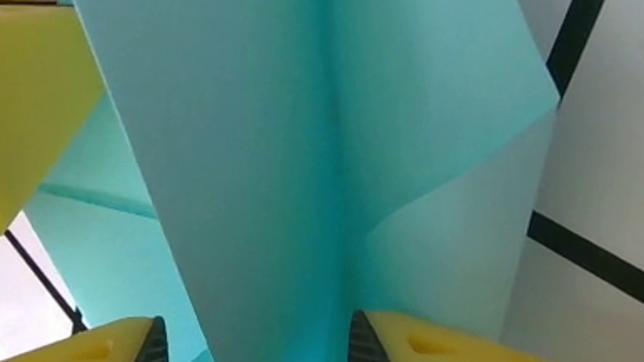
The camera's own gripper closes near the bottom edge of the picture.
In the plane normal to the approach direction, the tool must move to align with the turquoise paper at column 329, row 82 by 0.5 inches to the right and 1.1 inches up.
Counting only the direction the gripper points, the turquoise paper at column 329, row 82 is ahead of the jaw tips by 1.2 inches.
